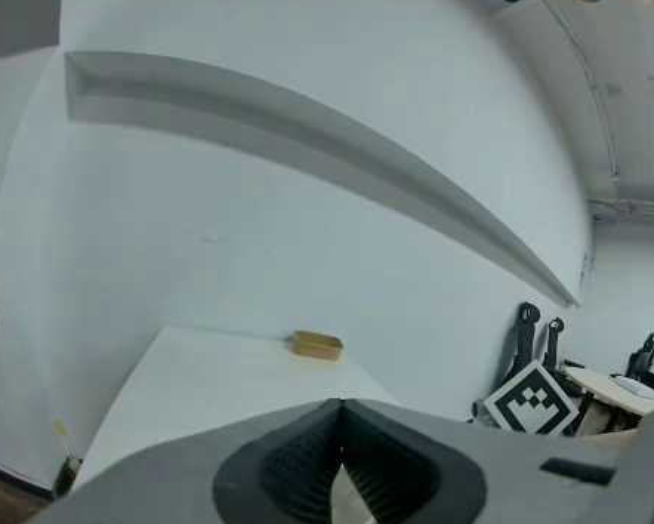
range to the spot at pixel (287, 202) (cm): 72.1
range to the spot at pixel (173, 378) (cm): 38.0
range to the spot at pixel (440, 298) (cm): 103.7
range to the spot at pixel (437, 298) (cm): 102.7
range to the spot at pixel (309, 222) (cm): 75.4
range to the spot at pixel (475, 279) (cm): 115.0
